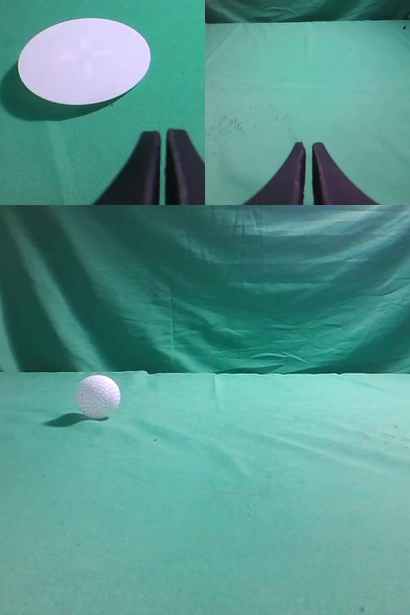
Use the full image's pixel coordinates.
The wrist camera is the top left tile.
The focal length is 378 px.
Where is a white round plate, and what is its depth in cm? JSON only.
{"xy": [85, 61], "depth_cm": 34.9}
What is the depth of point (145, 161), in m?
0.095
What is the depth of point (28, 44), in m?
0.362
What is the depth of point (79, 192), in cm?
25.3
